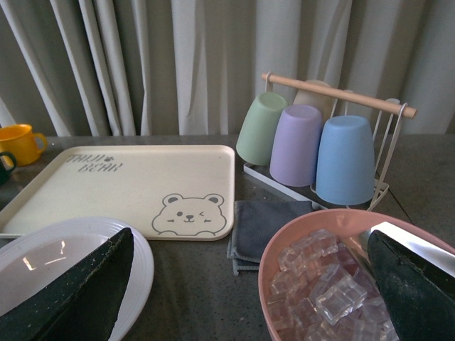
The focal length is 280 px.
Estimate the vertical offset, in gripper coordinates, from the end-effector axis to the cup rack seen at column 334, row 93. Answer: 4.1 cm down.
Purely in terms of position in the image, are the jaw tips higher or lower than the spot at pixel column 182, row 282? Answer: Higher.
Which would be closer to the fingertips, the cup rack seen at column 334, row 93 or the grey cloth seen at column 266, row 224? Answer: The grey cloth.
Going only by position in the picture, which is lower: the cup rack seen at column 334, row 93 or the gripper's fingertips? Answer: The gripper's fingertips.
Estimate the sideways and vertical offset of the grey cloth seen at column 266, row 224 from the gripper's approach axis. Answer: 4.9 cm right, 20.1 cm down.
